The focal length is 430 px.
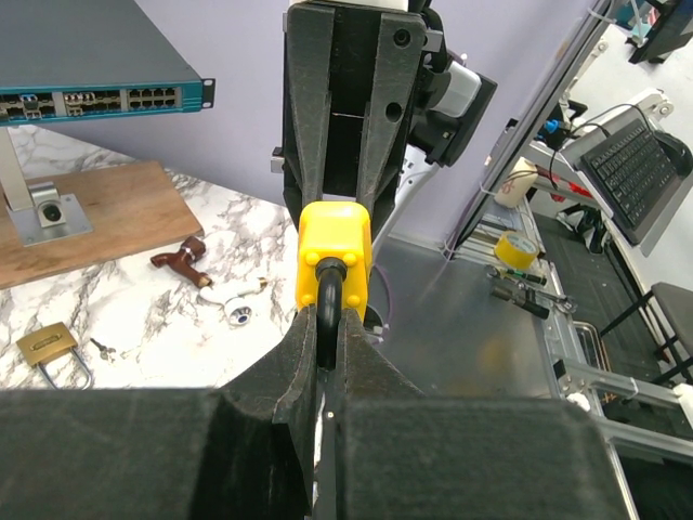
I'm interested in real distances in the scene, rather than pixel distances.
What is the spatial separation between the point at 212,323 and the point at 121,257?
198 mm

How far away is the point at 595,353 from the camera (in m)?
1.12

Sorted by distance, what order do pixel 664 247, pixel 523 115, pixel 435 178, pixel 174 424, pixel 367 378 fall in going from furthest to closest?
1. pixel 664 247
2. pixel 435 178
3. pixel 523 115
4. pixel 367 378
5. pixel 174 424

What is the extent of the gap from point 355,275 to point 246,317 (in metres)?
0.56

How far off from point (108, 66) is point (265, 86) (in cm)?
32.0

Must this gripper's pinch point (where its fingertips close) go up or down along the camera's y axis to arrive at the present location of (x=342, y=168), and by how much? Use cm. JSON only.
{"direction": "up", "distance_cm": 7.4}

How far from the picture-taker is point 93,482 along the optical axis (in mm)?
30

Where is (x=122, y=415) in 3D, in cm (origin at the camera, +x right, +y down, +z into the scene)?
(-1.8, 1.2, 3.3)

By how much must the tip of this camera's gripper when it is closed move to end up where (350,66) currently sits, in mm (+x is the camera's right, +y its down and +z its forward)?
(7, -118, 61)

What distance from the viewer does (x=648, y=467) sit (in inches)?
30.06

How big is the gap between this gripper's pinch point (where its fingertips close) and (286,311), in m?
0.60

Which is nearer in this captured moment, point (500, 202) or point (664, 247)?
point (500, 202)

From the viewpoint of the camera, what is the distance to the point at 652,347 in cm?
230.5

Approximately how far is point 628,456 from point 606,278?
7.214 feet

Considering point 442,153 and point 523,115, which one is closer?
point 442,153

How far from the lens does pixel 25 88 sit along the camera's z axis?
436 millimetres

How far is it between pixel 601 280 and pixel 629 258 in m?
0.32

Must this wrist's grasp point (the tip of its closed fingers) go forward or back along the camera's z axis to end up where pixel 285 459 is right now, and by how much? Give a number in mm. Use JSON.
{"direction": "back", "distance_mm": 96}

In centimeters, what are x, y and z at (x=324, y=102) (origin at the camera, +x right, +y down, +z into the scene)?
(-1.2, -7.7, 20.1)

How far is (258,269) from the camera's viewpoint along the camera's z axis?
0.78 metres

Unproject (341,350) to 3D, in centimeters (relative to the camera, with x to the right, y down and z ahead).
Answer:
(-0.2, 2.1, 10.3)

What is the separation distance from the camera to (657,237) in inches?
24.80

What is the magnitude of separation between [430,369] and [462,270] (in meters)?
0.30

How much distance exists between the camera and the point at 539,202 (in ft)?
9.68

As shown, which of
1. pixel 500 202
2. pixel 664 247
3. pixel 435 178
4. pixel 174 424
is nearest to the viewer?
pixel 174 424

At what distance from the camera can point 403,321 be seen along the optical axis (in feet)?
2.62

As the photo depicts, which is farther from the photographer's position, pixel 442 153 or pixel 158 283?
pixel 158 283
